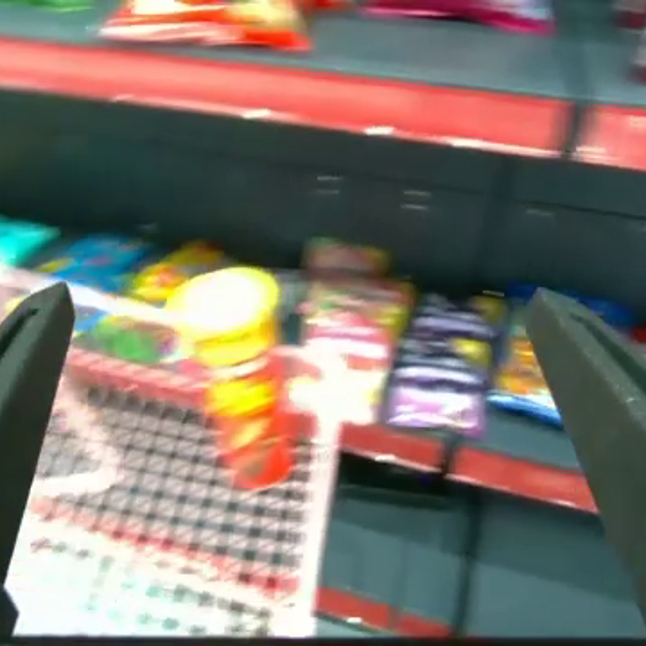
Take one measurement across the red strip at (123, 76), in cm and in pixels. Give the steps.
Actual size ≈ 4.1 cm
Endpoints: (121, 100), (127, 50)
Size in the image = √((127 - 121)² + (100 - 50)²) = 50 px
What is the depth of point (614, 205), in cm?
73.6
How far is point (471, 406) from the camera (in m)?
0.709
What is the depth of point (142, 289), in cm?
88.0
